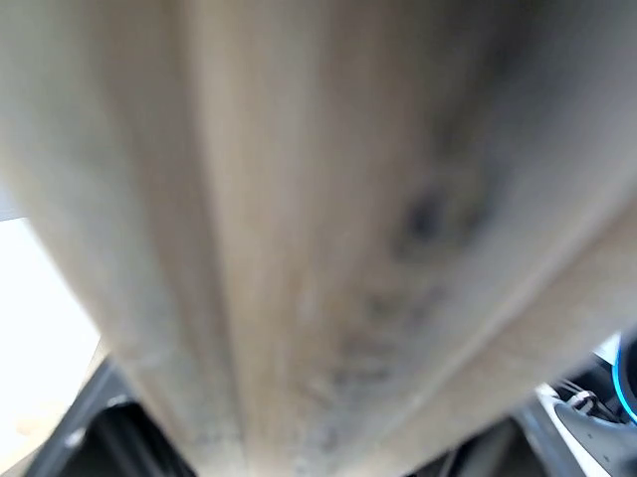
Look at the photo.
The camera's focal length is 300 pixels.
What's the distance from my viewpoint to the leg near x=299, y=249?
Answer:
5.0 cm from the camera.
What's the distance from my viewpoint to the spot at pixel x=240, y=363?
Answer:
4.5 cm from the camera.
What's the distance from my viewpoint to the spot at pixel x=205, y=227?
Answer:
5.3 cm from the camera.
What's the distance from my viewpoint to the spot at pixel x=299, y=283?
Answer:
4.6 cm from the camera.
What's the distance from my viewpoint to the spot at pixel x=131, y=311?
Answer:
4.7 cm from the camera.
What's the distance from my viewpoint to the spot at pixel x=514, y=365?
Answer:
4.8 cm from the camera.
